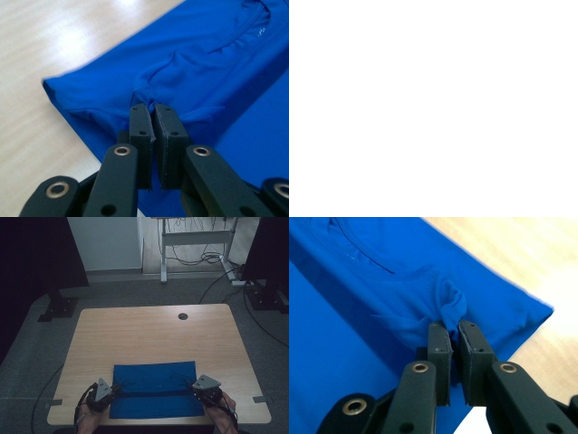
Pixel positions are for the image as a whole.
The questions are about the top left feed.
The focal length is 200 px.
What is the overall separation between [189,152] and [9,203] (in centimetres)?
14.3

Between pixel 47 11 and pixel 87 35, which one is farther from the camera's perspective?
pixel 47 11

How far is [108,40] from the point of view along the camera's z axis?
0.778 ft

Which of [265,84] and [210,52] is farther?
[210,52]

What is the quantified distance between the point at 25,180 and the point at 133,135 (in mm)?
119

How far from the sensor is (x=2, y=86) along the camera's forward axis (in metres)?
0.210

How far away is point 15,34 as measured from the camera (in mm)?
272

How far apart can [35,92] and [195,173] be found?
192 millimetres

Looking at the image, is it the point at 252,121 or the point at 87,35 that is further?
the point at 87,35

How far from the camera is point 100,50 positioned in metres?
0.229

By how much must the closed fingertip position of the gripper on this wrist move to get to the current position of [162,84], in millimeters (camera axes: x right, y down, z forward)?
(12, -29, 65)

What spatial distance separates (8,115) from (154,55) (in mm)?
161

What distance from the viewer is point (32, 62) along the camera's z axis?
0.228m

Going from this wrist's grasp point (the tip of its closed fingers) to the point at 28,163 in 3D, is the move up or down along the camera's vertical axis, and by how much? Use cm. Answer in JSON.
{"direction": "down", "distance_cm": 3.7}

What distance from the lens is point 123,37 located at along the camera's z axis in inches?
9.36

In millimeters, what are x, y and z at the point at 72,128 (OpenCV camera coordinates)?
(-63, 17, 168)

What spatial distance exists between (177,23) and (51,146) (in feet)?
0.648

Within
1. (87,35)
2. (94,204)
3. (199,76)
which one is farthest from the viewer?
(87,35)

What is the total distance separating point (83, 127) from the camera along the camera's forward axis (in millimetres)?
169

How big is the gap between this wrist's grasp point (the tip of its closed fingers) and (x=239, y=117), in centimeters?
9.3

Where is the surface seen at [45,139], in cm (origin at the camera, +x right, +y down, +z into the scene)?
(-8.6, 2.7, 16.6)

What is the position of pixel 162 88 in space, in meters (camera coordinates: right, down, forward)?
(0.016, -0.018, 0.177)

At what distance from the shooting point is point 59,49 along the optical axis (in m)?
0.238

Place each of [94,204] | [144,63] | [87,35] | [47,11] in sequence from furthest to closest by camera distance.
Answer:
[47,11] → [87,35] → [144,63] → [94,204]

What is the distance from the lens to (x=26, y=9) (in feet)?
1.034

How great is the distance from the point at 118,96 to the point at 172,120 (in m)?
0.094

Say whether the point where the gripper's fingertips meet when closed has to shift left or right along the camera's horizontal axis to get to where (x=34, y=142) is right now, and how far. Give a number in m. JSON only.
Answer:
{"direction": "left", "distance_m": 0.100}
